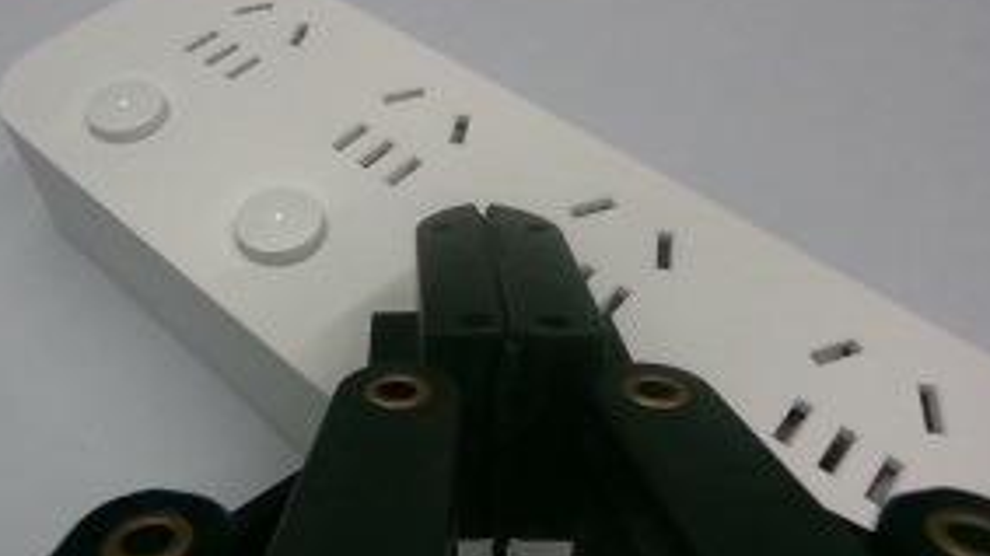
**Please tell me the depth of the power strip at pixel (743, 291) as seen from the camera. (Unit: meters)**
about 0.117 meters

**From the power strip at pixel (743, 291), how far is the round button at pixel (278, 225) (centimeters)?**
about 7.4 centimeters

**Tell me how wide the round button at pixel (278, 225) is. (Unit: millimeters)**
about 14 millimeters

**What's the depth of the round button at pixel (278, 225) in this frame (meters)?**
about 0.123 meters

